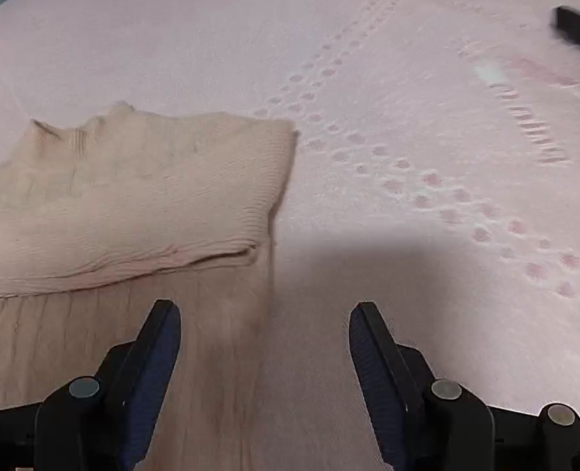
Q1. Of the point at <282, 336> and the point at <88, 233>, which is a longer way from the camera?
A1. The point at <88, 233> is the more distant one.

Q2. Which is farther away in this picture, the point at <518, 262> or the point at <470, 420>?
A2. My answer is the point at <518, 262>.

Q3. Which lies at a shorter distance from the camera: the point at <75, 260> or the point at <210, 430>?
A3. I'd say the point at <210, 430>.

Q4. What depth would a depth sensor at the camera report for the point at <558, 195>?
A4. I'd estimate 275 millimetres.

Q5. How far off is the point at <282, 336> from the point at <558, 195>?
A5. Around 241 millimetres, point to point.

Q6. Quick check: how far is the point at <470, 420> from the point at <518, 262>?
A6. About 218 millimetres, straight-line.

